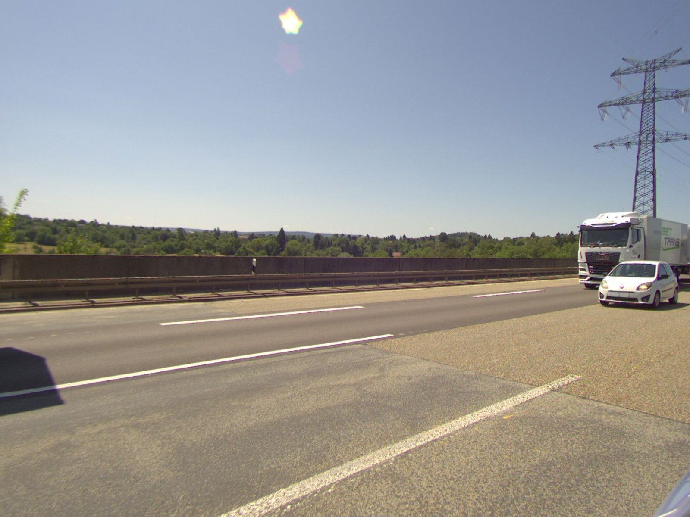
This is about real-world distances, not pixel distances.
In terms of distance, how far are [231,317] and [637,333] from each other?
9.14m

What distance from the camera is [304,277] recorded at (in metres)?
17.3

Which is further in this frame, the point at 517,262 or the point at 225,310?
the point at 517,262

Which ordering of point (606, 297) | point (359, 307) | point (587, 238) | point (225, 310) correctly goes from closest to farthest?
1. point (225, 310)
2. point (359, 307)
3. point (606, 297)
4. point (587, 238)

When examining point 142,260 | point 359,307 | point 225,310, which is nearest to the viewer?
point 225,310

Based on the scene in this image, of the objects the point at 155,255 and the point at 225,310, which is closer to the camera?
the point at 225,310

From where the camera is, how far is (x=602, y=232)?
21796 millimetres

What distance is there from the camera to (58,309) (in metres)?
11.5

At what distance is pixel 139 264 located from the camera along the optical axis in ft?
47.8

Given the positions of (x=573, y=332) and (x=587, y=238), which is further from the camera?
(x=587, y=238)

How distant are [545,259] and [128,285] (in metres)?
29.4

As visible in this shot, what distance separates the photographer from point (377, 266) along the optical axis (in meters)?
21.4

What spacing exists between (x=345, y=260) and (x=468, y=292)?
5757mm

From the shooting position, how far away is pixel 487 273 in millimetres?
26048

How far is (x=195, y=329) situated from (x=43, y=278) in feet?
20.4

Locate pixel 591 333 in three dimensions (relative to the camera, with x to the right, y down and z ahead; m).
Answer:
(5.02, 1.46, 8.52)

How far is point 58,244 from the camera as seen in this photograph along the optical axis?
2040cm

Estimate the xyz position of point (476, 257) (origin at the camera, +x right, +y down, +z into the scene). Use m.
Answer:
(8.35, -0.08, 26.77)

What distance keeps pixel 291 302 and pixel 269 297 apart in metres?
1.87

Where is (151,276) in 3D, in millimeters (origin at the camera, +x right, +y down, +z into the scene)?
(-6539, 588, 14838)

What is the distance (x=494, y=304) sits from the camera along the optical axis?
13568 millimetres

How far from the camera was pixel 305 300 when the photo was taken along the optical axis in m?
14.6

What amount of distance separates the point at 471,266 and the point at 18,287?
22.1m
